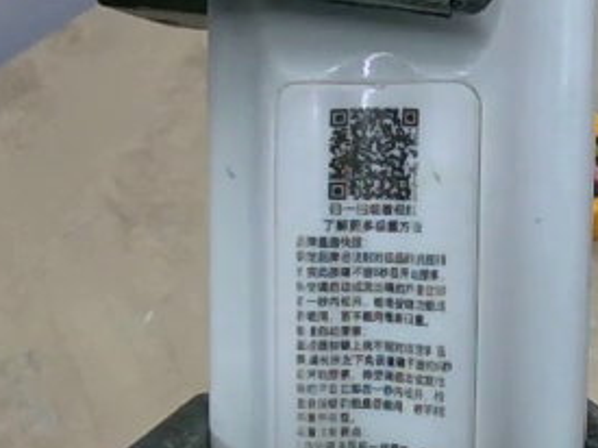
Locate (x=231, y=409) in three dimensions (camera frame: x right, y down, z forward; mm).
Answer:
(-8, 23, 117)

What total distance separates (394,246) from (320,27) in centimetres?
2.7

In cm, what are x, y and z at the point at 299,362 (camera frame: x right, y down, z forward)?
(0.0, 1.6, 11.3)

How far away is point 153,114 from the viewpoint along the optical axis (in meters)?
0.60

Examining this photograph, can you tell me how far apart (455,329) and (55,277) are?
457 mm

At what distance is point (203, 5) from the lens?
148mm

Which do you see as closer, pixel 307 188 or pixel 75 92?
pixel 307 188

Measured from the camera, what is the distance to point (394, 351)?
109 millimetres

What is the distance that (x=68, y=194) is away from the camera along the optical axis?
0.58 m

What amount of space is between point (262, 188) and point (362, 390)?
2.7cm

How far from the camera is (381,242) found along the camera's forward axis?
10.9cm

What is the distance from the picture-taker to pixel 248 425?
0.380 feet

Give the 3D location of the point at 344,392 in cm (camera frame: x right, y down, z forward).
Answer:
(0.6, 2.0, 11.1)

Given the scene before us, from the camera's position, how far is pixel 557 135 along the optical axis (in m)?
0.10

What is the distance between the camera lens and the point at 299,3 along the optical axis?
111 mm

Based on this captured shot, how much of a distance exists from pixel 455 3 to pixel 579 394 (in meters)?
0.05

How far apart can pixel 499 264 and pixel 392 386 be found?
0.062 feet

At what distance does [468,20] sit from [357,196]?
0.02 meters

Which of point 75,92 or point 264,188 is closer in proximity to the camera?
point 264,188

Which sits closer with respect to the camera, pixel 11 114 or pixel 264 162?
pixel 264 162

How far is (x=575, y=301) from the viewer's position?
4.21 inches
